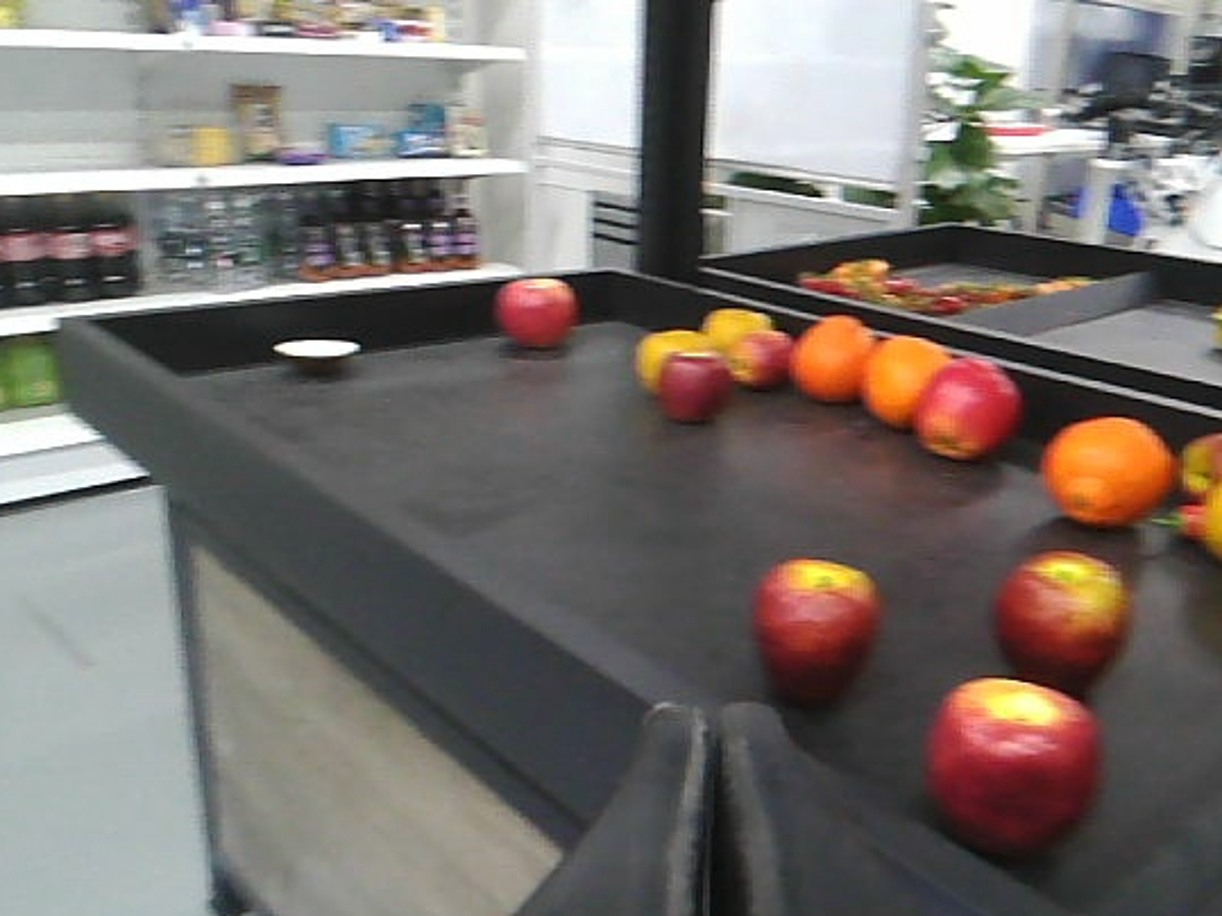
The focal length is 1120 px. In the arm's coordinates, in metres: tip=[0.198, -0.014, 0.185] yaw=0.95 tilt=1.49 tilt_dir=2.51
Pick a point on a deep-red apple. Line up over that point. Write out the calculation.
Deep-red apple: at (1012, 742)
Spot straight below the gripper: below the image
Offset right in the image ~ 0.152 m
Offset up in the image ~ 0.313 m
Image right, in the arm's axes = (cos(yaw), sin(yaw)) = (cos(0.95), sin(0.95)) = (0.582, 0.813)
Image up, in the arm's axes = (-sin(yaw), cos(yaw)) = (-0.813, 0.582)
Move = offset right * image right + offset up * image up = 0.152 * (0.582, 0.813) + 0.313 * (-0.813, 0.582) = (-0.166, 0.306) m
New position = tip + move = (0.198, -0.014) + (-0.166, 0.306) = (0.032, 0.292) m
Distance to move = sqrt((-0.166)**2 + 0.306**2) = 0.348 m
Lined up before moving (within 0.02 m)? 0.348 >= 0.02, so no
